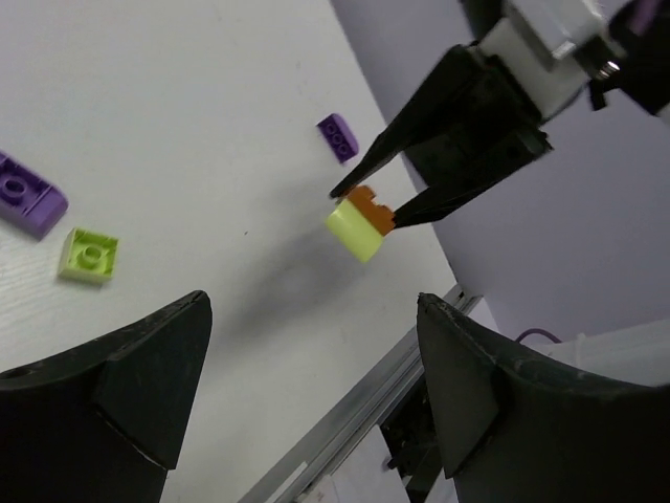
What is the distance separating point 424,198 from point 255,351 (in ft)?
0.733

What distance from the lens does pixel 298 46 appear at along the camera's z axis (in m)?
0.589

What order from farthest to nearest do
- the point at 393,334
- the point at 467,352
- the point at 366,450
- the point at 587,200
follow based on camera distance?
the point at 587,200, the point at 393,334, the point at 366,450, the point at 467,352

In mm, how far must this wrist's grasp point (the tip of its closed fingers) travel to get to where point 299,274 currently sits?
316

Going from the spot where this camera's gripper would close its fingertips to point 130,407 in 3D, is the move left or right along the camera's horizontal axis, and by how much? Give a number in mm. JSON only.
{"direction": "left", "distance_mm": 38}

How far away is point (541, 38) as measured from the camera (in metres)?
0.196

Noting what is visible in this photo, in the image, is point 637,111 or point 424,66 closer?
point 637,111

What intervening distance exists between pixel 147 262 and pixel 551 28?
0.319 m

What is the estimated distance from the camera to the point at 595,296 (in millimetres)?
660

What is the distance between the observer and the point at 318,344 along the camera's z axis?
1.490ft

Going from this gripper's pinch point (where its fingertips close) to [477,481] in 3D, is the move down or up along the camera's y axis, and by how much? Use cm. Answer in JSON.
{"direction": "down", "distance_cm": 3.2}

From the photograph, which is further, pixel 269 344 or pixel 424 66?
pixel 424 66

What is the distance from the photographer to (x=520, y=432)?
68 millimetres

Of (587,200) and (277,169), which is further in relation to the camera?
(587,200)

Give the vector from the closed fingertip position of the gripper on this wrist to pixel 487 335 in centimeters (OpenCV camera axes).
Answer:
(4.4, 0.3, -5.0)

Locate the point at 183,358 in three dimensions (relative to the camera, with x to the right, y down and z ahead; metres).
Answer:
(-0.043, 0.031, 0.122)

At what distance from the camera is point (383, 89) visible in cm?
74.9

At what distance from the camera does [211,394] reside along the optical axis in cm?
35.1

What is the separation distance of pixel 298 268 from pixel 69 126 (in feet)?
0.830

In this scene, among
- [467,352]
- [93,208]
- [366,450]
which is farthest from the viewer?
[366,450]

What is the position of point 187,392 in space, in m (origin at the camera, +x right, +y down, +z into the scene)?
(-0.043, 0.042, 0.126)

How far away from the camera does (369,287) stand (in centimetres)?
54.4

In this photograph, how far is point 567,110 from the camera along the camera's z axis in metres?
0.600

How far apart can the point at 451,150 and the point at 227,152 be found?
251mm

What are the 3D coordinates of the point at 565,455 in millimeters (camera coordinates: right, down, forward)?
(34, 28, 58)

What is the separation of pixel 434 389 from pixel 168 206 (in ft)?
1.041

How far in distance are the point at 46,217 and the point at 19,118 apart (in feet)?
0.288
